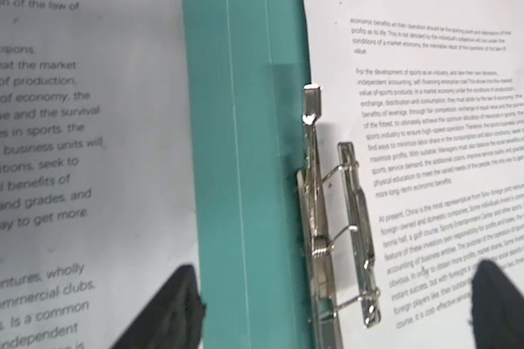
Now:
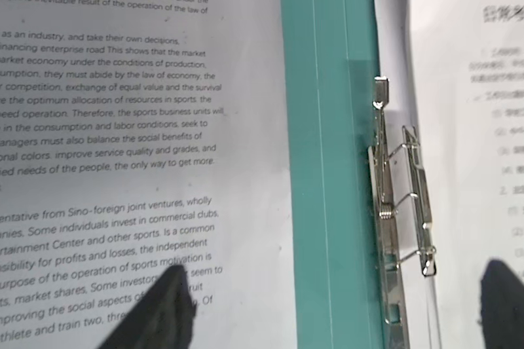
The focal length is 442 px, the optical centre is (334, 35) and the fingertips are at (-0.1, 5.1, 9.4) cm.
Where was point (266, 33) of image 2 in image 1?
[162, 35]
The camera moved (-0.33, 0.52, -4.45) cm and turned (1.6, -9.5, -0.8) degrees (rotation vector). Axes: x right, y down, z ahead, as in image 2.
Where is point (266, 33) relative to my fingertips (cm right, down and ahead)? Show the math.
In image 1: (162, 35)
Lens distortion: small
Without the rotation = (162, 35) rotated by (-1.6, 9.5, 0.8) degrees = (242, 45)
Shift in x = 242 - 266 = -24 px
Pixels from centre = 242 - 334 = -92 px
Depth = (focal length · move right - pixels from centre · move ahead) / shift = (442 · (-0.33) - (-92) · (-4.45)) / (-24) = (-145.86 - 409.4) / (-24) = -555.26 / (-24) = 23.1 cm
Right of the camera = (x - centre x) · depth / focal length = (266 - 334) · 23.1 / 442 = -3.6 cm
Down from the camera = (y - centre y) · depth / focal length = (33 - 35) · 23.1 / 442 = -0.1 cm
From the fingertips = (right, down, depth) - fingertips = (-3.6, -0.1, 23.1) - (-0.1, 5.1, 9.4) = (-3.5, -5.2, 13.7) cm
Between the fingers? no
